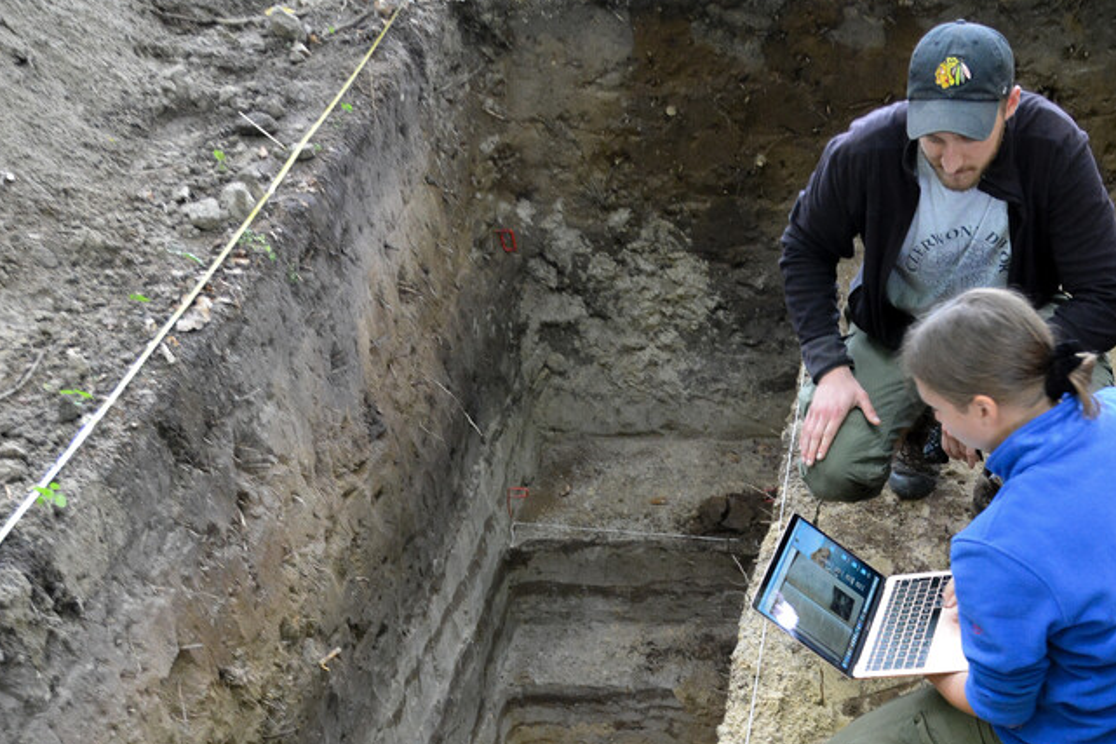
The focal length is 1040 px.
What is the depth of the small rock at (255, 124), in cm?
340.8
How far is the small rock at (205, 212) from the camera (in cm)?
304.1
